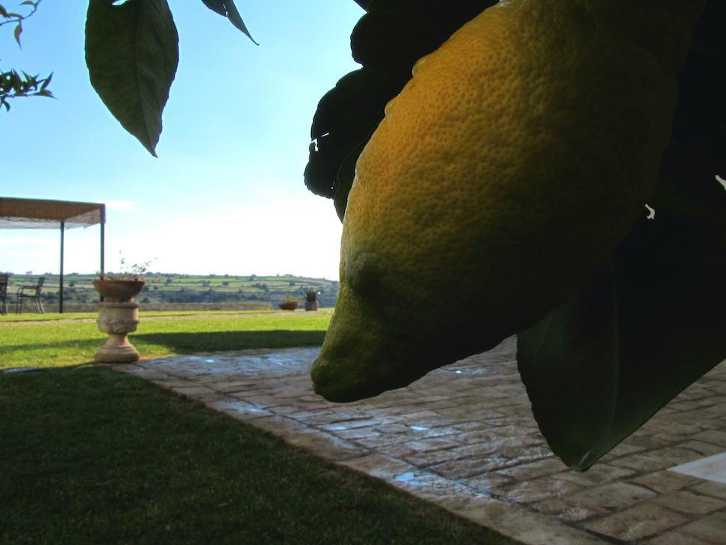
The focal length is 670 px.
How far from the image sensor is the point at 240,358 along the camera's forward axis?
8028 millimetres

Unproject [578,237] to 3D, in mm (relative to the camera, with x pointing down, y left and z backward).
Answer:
(-13, -79, -242)

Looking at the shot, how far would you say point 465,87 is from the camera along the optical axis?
0.25m

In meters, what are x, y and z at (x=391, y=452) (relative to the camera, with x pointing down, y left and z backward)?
(1.10, -0.17, -4.06)

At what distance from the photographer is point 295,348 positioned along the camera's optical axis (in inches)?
357

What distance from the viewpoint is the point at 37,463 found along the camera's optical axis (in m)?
3.91

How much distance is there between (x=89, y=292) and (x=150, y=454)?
1852cm

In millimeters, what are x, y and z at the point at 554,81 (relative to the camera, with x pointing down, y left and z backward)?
(-68, -68, -237)

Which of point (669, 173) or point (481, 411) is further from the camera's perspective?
point (481, 411)

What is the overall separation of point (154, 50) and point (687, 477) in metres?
3.82

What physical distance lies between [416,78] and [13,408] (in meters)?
5.71

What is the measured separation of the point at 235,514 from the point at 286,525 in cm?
27

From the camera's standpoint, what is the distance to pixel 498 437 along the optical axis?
171 inches

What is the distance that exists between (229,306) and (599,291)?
20.2 meters

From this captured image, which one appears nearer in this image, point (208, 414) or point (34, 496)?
point (34, 496)

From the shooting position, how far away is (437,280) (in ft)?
0.81

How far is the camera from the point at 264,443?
169 inches

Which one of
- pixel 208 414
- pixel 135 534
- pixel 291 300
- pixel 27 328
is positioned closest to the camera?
pixel 135 534

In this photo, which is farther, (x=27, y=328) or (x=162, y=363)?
(x=27, y=328)

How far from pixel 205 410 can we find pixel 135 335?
5649 mm

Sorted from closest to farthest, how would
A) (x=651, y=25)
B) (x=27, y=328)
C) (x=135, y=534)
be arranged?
(x=651, y=25) < (x=135, y=534) < (x=27, y=328)

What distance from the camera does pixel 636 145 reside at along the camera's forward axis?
24 cm

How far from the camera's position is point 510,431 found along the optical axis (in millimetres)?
4466
